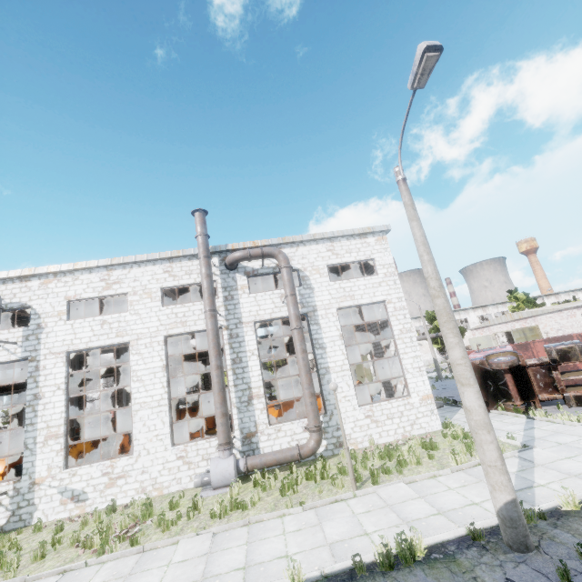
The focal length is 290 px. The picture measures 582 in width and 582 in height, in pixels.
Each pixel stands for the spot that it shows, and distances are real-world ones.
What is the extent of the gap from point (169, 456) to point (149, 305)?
722 cm

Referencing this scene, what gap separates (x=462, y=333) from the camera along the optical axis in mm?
39750

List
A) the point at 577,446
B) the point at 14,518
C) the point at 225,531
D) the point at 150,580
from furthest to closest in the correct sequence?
the point at 14,518, the point at 577,446, the point at 225,531, the point at 150,580

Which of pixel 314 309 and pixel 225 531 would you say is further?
pixel 314 309

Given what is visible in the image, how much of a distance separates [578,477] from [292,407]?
11922mm

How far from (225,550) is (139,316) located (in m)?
10.8

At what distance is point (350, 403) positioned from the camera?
14.5 m

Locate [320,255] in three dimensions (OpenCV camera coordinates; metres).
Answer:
(1.69, -2.05, 16.59)

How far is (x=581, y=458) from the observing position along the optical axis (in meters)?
8.91

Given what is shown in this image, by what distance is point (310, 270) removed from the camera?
16281 mm

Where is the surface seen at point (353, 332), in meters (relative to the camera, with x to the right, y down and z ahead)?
(5.32, 3.54, 24.88)

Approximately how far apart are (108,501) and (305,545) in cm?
1008

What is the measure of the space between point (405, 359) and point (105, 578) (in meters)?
13.9

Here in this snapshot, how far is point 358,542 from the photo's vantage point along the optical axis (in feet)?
22.6

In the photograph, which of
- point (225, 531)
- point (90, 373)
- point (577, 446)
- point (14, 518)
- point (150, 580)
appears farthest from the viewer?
point (90, 373)

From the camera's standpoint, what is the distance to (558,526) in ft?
20.3

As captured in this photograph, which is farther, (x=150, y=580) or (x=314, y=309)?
(x=314, y=309)

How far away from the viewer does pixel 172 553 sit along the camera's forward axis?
26.0ft

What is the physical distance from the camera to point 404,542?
6.59 metres

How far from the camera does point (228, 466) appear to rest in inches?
471

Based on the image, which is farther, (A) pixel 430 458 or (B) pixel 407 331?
(B) pixel 407 331

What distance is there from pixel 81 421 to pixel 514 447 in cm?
3526

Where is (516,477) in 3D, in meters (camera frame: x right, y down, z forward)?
(6.53, 5.40, 8.41)
